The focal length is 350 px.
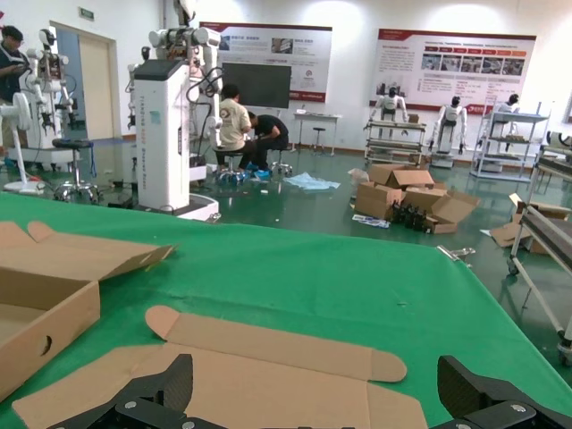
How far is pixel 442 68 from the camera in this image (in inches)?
230.89

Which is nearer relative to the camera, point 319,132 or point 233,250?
point 233,250

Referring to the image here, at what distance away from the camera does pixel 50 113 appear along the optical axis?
410.6cm

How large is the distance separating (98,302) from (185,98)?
6.823 ft

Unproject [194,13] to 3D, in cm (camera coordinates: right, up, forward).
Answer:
(-64.2, 139.0, 237.9)

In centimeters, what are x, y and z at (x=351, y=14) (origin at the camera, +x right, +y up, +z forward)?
(109.0, 345.5, 594.5)

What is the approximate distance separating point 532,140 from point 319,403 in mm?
6715

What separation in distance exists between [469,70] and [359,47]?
1.869 meters

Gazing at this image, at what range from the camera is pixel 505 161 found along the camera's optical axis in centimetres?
565.0

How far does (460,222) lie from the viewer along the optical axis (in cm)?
351.3

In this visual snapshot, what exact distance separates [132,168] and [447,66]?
5278 millimetres

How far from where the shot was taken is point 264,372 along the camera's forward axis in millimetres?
370

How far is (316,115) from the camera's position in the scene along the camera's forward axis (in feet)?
20.970

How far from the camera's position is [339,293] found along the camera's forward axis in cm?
54.2

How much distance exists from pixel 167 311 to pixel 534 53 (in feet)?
23.207

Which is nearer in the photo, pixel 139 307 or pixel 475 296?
pixel 139 307

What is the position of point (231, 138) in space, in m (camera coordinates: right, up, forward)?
(-0.641, 0.887, 4.007)

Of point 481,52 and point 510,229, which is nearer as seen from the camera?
point 510,229

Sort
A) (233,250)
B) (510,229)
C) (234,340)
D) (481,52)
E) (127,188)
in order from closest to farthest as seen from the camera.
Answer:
(234,340) < (233,250) < (510,229) < (127,188) < (481,52)

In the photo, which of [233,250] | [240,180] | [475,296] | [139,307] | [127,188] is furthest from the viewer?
[240,180]

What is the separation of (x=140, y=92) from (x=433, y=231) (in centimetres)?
258.8

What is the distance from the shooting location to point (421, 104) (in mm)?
6080

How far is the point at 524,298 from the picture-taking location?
2.188 metres
